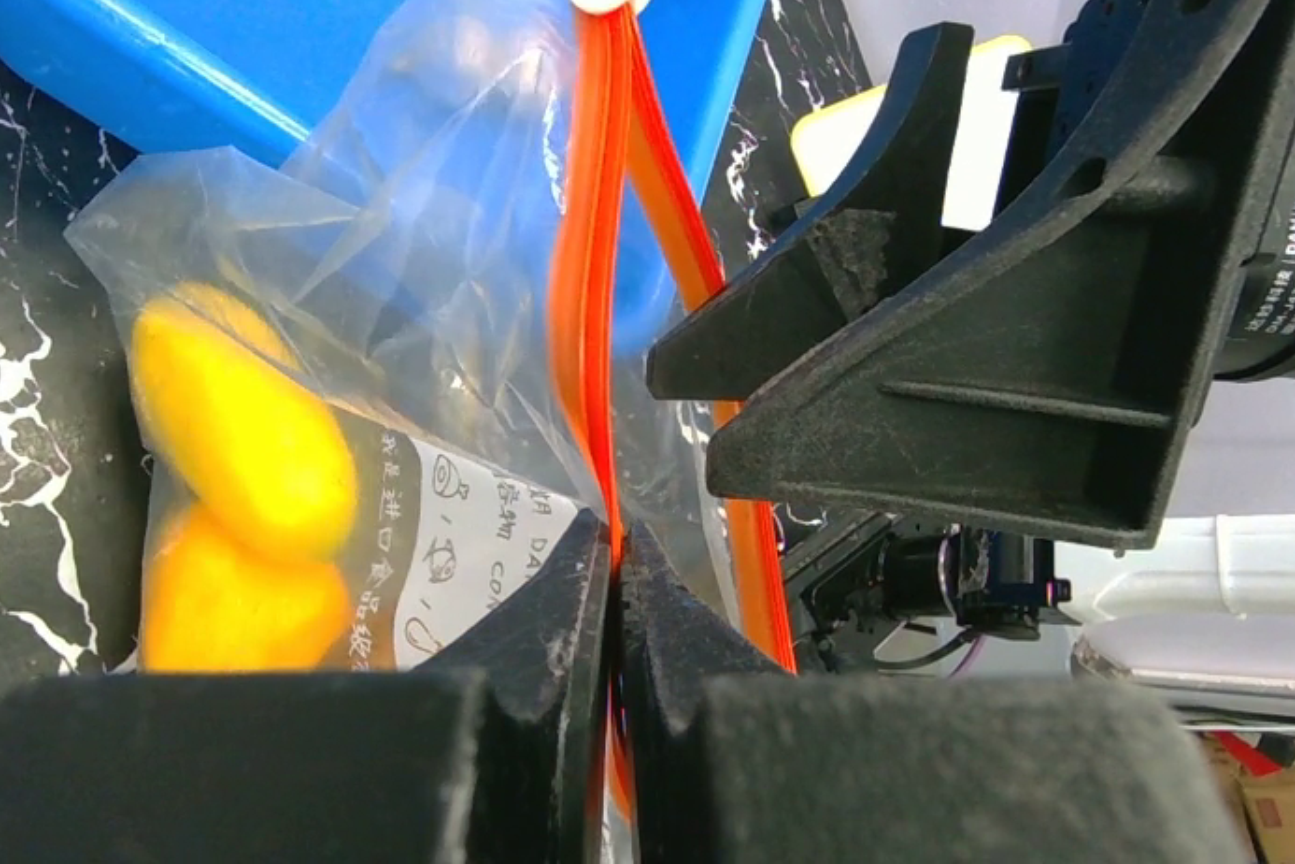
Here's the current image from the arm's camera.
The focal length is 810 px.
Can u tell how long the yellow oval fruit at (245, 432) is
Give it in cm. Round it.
about 11 cm
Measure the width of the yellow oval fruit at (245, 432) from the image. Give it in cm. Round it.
about 5 cm
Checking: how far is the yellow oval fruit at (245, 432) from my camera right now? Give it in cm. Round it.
about 27 cm
